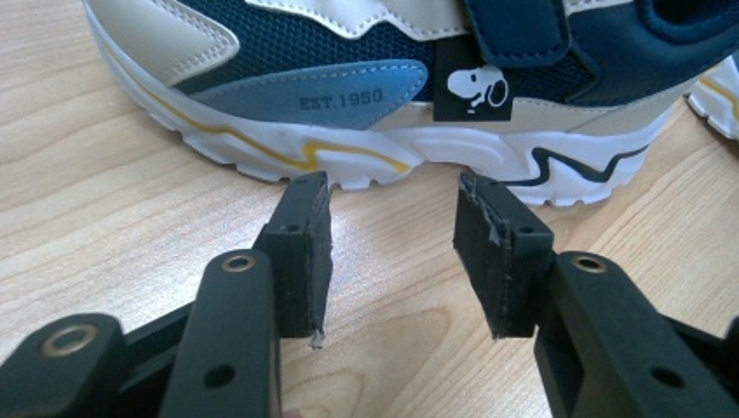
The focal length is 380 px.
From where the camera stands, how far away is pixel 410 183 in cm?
15.2

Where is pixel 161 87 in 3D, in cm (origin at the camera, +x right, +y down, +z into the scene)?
(-6.2, -3.6, 11.2)

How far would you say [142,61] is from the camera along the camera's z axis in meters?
0.107

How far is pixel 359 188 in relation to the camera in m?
0.143

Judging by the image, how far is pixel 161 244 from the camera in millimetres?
116

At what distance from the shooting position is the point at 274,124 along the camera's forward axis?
0.385 feet

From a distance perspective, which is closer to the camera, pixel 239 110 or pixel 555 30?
pixel 555 30

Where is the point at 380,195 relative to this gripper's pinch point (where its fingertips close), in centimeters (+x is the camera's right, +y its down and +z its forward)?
(0.0, 0.0, 3.8)

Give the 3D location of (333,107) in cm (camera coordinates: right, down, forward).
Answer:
(-1.0, -3.0, 11.2)

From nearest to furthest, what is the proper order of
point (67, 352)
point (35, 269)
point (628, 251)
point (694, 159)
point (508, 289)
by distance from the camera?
point (67, 352), point (508, 289), point (35, 269), point (628, 251), point (694, 159)

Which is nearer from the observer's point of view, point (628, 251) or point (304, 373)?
point (304, 373)

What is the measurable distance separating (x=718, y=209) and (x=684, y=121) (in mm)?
63

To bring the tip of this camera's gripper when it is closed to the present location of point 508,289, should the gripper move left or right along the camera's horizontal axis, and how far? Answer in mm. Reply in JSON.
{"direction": "right", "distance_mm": 23}

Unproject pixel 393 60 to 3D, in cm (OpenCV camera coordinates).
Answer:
(0.6, -4.0, 10.2)

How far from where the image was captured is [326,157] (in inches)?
4.97

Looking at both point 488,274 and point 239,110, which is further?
point 239,110

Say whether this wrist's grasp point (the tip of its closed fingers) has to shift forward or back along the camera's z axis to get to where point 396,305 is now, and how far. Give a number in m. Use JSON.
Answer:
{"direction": "forward", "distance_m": 0.020}

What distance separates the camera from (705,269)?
0.176 m

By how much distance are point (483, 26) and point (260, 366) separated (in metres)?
0.089

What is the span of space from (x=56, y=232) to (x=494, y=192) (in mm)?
123

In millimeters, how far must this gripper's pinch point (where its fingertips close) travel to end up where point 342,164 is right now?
27

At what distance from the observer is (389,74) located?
4.10 inches

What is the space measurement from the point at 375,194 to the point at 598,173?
0.291 feet

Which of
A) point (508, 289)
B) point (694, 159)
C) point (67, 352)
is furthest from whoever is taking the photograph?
point (694, 159)

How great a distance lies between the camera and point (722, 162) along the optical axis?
0.220 metres

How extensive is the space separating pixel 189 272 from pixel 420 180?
9.1 cm

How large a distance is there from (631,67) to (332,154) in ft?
0.292
